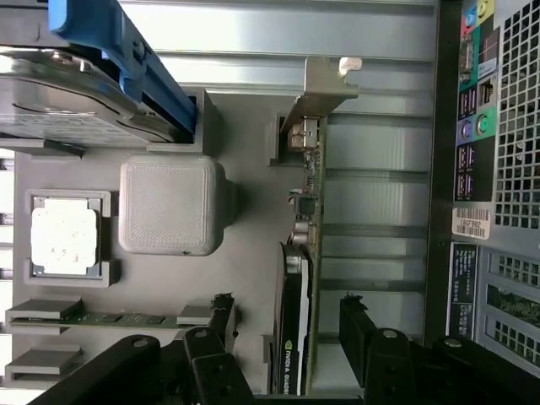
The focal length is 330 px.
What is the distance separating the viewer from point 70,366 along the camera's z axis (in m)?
0.224

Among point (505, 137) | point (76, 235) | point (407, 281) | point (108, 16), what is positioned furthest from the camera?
point (407, 281)

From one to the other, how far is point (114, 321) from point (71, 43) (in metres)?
0.183

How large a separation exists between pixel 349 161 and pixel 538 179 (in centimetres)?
11.1

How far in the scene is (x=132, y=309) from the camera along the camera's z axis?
0.772 feet

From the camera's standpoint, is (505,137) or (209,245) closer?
(209,245)

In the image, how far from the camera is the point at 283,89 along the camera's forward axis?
237mm

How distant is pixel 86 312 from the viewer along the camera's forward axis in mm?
230

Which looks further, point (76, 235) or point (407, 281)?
point (407, 281)

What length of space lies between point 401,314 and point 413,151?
0.118 meters

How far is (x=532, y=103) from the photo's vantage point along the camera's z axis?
15.9cm

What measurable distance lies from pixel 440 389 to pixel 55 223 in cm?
23.1

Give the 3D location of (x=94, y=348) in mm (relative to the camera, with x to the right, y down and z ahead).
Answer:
(-125, 101, 236)

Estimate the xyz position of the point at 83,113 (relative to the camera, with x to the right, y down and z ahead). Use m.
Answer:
(-0.073, -0.037, 0.130)

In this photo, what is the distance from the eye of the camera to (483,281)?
21.8 centimetres

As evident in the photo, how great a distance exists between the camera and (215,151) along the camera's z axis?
8.89 inches

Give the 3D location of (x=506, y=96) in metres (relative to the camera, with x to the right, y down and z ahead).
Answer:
(0.129, -0.060, 0.178)

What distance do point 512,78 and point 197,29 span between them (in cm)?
19.9

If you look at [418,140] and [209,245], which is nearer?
[209,245]

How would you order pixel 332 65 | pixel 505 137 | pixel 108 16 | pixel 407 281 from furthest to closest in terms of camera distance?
pixel 407 281 → pixel 505 137 → pixel 332 65 → pixel 108 16

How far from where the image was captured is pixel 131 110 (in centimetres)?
12.8

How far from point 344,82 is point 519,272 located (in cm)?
16.2

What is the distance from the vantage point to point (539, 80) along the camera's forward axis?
0.510ft
